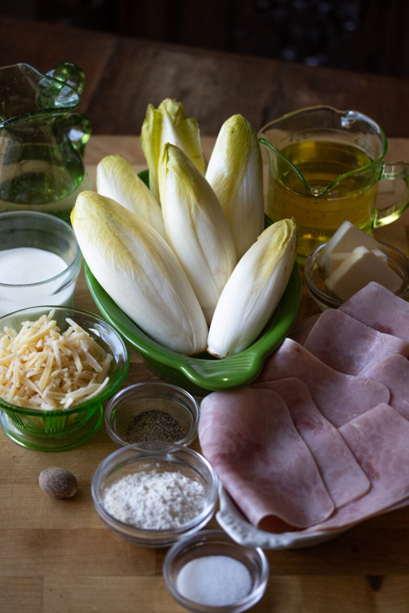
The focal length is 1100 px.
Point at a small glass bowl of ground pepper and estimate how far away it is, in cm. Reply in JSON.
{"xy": [151, 414], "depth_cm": 87.3}
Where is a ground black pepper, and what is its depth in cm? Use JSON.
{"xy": [154, 427], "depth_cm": 86.3}
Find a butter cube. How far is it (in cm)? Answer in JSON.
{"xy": [361, 274], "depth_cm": 94.8}
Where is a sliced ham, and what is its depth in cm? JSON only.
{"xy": [262, 460], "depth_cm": 81.3}
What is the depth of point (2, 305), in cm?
91.9
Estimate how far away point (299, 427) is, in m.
0.83
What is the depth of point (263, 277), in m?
0.88
